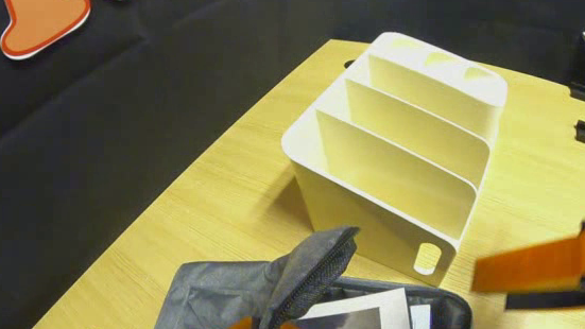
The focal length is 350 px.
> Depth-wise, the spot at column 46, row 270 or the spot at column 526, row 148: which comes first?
The spot at column 46, row 270, I think.
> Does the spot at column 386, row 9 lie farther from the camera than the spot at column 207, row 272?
Yes.
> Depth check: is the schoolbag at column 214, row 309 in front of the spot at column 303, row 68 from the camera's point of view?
Yes.
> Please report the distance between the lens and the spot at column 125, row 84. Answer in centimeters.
Somewhere near 45.4 cm.
